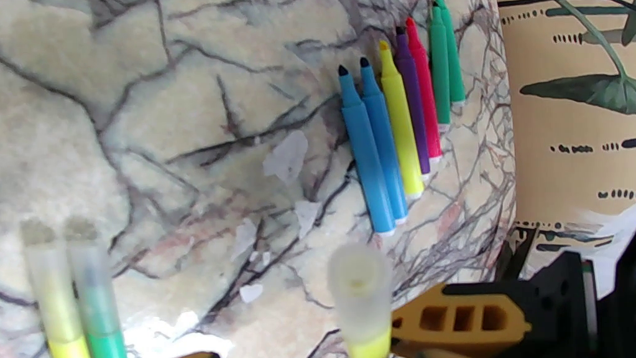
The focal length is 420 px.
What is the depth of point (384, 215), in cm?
28.1
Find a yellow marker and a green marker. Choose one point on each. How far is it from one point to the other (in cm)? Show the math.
Yellow marker: pixel (390, 76), depth ≈ 28.7 cm
Green marker: pixel (456, 81), depth ≈ 37.8 cm
Gap in the image plane ≈ 8.4 cm
Depth gap = 37.8 − 28.7 = 9.1 cm
Total distance = √(gap in the image plane² + depth gap²) = √(8.4² + 9.1²) = 12.4 cm
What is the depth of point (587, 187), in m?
0.617
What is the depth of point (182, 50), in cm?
17.1
